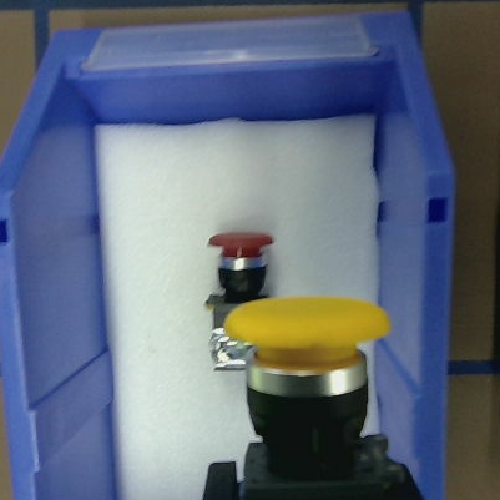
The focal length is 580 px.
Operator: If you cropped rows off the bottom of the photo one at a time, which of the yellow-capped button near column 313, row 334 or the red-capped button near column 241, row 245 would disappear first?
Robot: the yellow-capped button
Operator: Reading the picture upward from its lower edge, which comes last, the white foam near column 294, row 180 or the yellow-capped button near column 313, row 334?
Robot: the white foam
